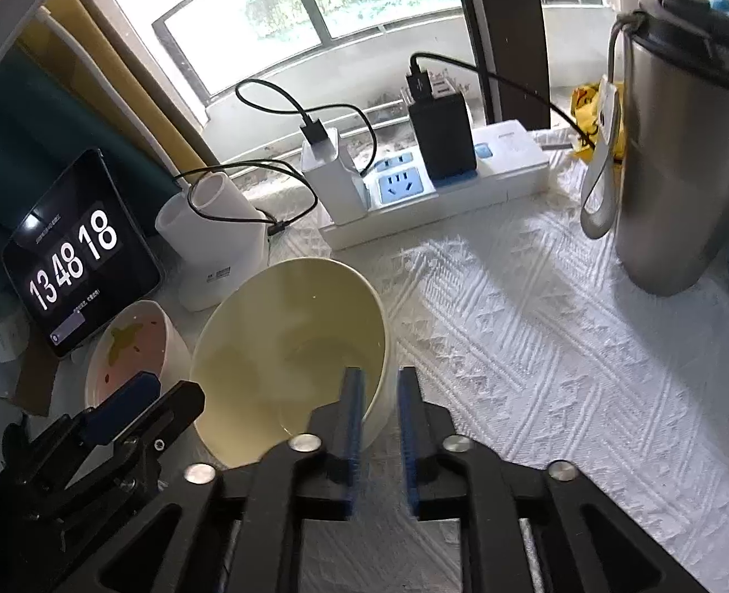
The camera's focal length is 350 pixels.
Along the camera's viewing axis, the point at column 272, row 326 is 0.7 ft out.
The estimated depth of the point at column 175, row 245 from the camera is 0.9 ft.
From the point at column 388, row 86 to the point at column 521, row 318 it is 5.6 ft.
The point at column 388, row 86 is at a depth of 4.9 ft.
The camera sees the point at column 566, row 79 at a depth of 4.0 ft.
